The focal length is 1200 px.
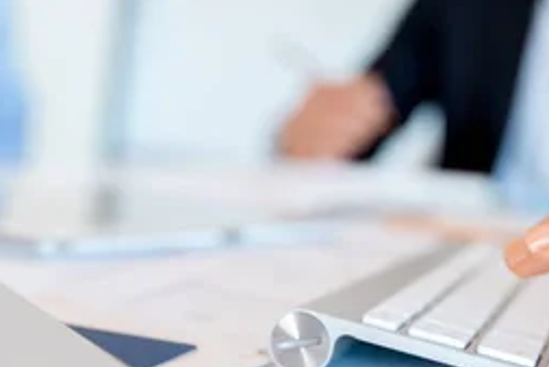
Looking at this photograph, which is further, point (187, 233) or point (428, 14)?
point (428, 14)

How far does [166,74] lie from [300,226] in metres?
4.28

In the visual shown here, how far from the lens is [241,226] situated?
83 cm

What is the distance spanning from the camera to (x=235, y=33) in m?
5.12

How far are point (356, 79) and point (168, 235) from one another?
3.29 feet

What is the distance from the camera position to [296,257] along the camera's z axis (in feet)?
2.55

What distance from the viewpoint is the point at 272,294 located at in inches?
24.3

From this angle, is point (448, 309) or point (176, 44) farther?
point (176, 44)

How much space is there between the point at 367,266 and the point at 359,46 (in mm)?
4397

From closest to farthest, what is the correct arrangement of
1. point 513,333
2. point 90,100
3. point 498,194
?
point 513,333, point 498,194, point 90,100

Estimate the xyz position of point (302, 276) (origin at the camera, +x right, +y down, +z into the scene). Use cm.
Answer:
(2, 5, 69)

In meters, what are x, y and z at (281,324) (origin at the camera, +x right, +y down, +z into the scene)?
(0.00, 0.05, 0.44)

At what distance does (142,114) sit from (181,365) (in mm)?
4743

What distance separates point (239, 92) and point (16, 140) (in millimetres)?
3333

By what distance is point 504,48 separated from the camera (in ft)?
6.24

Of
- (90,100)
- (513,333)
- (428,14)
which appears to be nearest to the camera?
(513,333)

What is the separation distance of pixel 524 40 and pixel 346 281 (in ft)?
4.29

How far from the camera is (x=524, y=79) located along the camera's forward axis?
1.89m

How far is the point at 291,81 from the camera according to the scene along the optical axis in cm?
514

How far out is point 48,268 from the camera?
66 cm

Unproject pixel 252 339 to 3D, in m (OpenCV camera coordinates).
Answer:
(-0.01, 0.06, 0.49)

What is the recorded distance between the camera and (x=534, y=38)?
1.91 m

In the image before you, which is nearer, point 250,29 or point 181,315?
point 181,315
